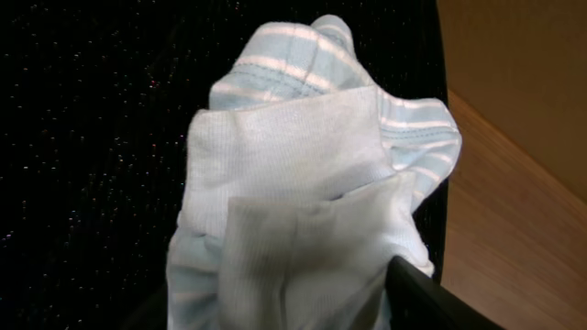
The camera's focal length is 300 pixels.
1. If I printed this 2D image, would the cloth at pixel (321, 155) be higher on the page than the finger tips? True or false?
true
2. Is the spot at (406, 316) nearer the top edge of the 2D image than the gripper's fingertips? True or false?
false
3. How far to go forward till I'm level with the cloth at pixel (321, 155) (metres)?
about 0.019 metres
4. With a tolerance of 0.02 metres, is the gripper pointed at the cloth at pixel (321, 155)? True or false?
false
